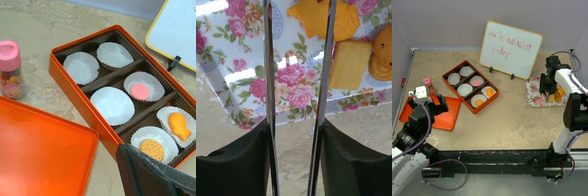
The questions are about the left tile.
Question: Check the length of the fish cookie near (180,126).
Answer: ~6.1 centimeters

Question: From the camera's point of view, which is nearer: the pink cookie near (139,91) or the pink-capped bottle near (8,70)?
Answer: the pink-capped bottle

